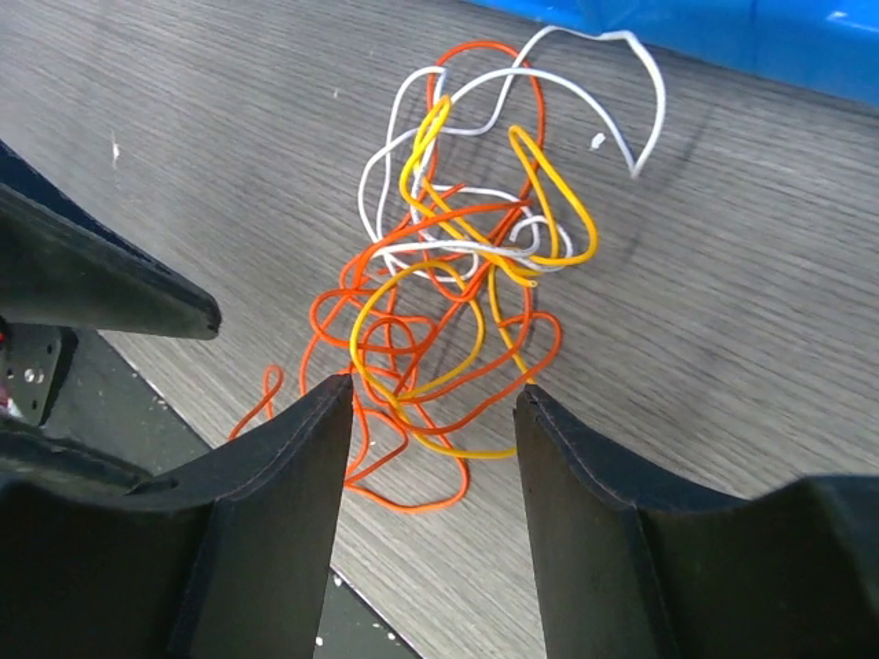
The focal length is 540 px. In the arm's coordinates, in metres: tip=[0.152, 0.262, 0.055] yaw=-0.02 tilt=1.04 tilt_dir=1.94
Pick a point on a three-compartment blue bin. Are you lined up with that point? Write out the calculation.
Three-compartment blue bin: pixel (816, 44)
Going straight down, the gripper lands at: (495, 387)
Error right in the picture ≈ 0.090 m
Error up in the picture ≈ 0.070 m
Picture right, in the arm's axes = (cos(yaw), sin(yaw)) = (cos(-0.02), sin(-0.02)) = (1.000, -0.020)
Picture up, in the arm's axes = (-sin(yaw), cos(yaw)) = (0.020, 1.000)
Move = error right * picture right + error up * picture up = 0.090 * (1.000, -0.020) + 0.070 * (0.020, 1.000) = (0.091, 0.068) m
Target = tip + move = (0.152, 0.262) + (0.091, 0.068) = (0.243, 0.330) m
Length of the move = sqrt(0.091^2 + 0.068^2) = 0.114 m
Lined up (within 0.02 m)? 0.114 >= 0.02, so no
